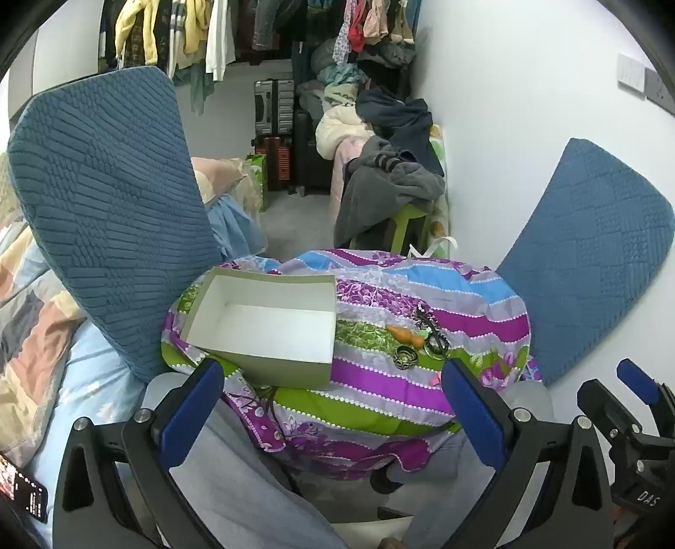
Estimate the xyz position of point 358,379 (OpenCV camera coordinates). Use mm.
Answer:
(47, 169, 438)

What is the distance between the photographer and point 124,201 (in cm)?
25.9

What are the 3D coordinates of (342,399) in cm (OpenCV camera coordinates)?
(1.8, 19.5, 40.9)

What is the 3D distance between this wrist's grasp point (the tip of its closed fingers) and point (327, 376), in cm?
26.5

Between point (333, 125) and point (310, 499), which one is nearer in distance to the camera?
point (310, 499)

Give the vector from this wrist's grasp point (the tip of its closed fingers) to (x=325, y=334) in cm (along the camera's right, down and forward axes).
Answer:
(-1.2, 6.4, 37.4)

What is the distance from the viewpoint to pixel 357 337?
50.3cm

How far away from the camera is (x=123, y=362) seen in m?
0.285

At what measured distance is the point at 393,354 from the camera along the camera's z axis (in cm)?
47.4

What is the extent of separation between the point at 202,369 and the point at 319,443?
0.400 meters

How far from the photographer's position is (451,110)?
90.5 centimetres

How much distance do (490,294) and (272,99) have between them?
5.292 ft

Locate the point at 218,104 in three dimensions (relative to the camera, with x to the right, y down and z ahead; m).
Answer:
(-0.988, -1.559, 1.717)

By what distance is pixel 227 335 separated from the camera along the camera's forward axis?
0.486m

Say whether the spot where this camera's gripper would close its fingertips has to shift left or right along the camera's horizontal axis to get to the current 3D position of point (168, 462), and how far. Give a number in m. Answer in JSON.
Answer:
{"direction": "left", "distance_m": 0.052}

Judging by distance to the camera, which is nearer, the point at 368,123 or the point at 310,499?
the point at 310,499

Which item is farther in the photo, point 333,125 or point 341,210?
point 333,125

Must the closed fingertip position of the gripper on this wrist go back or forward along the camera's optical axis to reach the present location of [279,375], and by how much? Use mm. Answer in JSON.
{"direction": "forward", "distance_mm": 251}

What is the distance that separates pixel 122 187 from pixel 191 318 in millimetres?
241

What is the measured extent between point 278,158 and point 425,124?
3.390 feet

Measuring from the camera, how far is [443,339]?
1.677ft

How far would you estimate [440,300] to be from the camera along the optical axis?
1.919 feet

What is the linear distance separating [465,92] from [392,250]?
77.6cm

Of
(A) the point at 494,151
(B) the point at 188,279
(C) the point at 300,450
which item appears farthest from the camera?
(A) the point at 494,151

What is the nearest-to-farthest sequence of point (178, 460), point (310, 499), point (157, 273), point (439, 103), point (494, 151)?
1. point (178, 460)
2. point (157, 273)
3. point (310, 499)
4. point (494, 151)
5. point (439, 103)

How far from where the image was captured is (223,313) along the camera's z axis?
523 millimetres

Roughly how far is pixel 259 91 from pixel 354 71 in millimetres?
605
